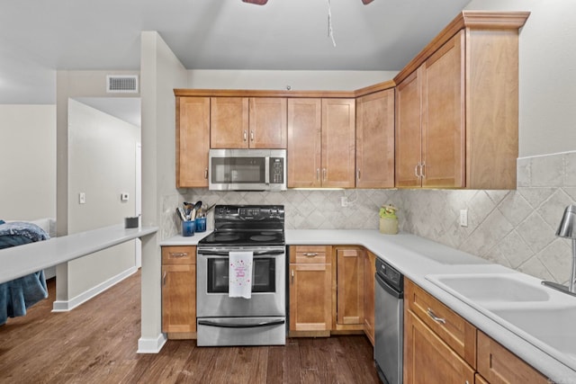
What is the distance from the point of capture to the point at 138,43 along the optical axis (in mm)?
2514

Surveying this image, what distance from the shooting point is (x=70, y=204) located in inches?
125

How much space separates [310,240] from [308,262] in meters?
0.20

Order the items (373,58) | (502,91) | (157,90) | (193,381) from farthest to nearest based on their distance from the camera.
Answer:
(373,58) > (157,90) > (193,381) > (502,91)

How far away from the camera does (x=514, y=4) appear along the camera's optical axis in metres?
1.60

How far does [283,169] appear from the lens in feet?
8.97

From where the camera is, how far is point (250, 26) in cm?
222

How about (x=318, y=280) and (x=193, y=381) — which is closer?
(x=193, y=381)

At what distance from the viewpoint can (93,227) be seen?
11.6 ft

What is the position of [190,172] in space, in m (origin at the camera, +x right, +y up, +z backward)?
(-0.99, 0.20, -2.75)

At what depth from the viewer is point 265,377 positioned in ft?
6.55

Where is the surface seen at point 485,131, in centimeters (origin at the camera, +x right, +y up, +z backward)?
(112, 34, -152)

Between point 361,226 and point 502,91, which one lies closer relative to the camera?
point 502,91

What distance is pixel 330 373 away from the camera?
2033 millimetres

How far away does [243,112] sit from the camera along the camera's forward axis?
2750mm

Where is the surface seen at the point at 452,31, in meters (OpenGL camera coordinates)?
(0.96, 0.94, -1.57)

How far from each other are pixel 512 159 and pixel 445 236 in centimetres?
88

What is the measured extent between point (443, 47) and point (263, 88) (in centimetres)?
188

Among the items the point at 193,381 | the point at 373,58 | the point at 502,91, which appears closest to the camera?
the point at 502,91

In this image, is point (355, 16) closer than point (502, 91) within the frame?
No

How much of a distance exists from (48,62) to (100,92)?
51 cm

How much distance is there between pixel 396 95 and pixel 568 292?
6.11 ft

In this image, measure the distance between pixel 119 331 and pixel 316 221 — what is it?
227 cm
